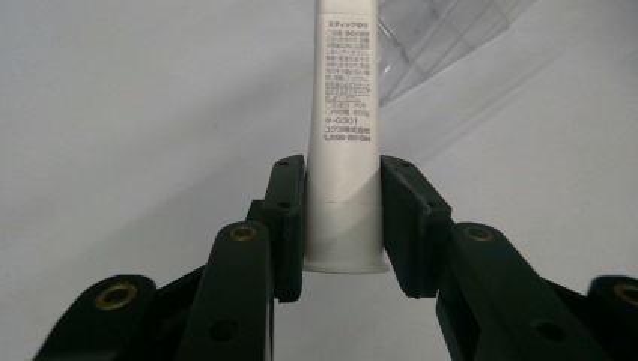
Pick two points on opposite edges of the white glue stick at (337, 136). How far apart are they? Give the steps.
Physical size ≈ 2.0 cm
Edges: (310, 136), (378, 136)
Size in the image = 378 − 310 = 68 px
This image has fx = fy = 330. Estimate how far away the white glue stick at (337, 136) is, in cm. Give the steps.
Distance from the camera = focal length × physical size ÷ size in the image = 330 × 2.0 ÷ 68 = 9.7 cm
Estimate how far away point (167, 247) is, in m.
0.167
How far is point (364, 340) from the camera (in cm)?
16.8
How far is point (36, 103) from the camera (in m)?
0.175
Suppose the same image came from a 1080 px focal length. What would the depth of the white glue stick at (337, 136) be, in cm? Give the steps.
Distance from the camera = focal length × physical size ÷ size in the image = 1080 × 2.0 ÷ 68 = 31.8 cm
